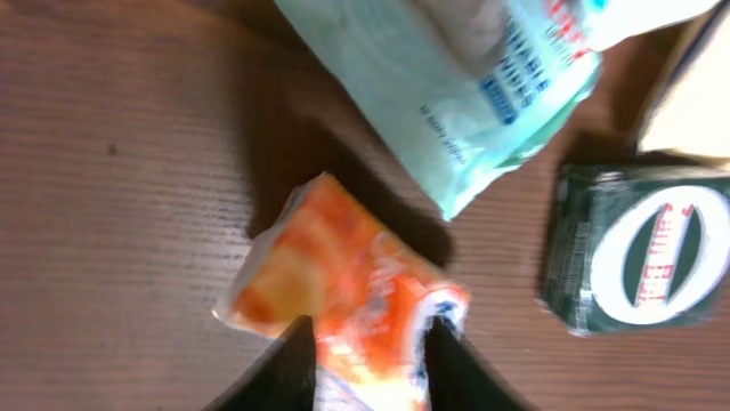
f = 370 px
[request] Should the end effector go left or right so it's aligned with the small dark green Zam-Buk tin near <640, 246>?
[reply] right
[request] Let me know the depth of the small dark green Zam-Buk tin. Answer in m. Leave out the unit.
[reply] 0.132
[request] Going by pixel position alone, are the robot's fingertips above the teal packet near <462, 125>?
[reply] no
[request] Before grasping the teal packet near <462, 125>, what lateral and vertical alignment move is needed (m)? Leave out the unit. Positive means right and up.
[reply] [+0.027, +0.047]
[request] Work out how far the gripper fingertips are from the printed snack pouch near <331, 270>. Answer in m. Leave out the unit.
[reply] 0.024
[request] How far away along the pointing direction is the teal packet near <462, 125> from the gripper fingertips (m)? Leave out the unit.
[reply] 0.033
